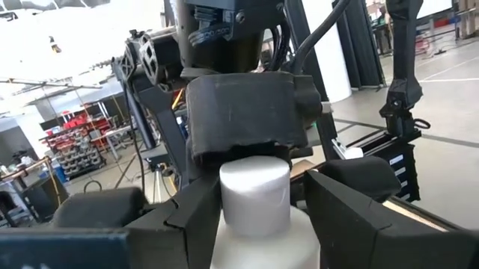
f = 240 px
<question>Is the gripper opening of 0.01 meters wide enough to fit around the white cap at (253, 175)? True or false?</question>
<answer>false</answer>
<question>Regarding the picture, is the white cap at (253, 175) down or up from the large white bottle?</question>
<answer>up</answer>
